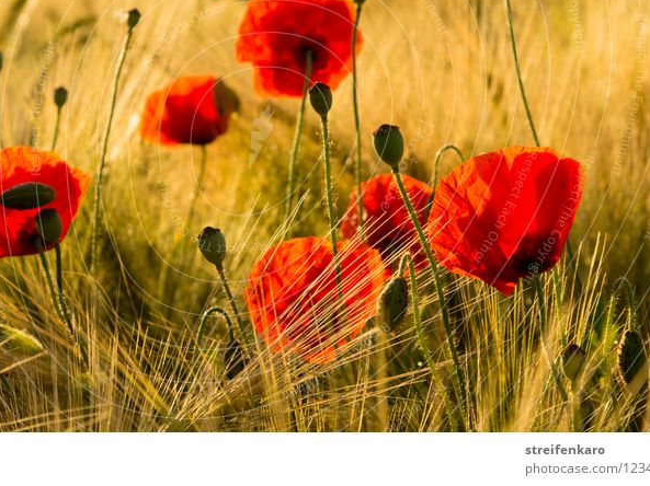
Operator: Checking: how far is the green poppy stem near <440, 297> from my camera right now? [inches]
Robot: Approximately 27.8 in
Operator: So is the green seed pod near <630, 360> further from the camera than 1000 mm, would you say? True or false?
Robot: False
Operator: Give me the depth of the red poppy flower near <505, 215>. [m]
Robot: Approximately 0.675 m
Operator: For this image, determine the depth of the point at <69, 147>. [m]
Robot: Approximately 0.849 m
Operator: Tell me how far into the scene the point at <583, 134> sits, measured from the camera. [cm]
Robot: Approximately 83.7 cm
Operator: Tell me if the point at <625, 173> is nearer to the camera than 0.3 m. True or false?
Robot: False
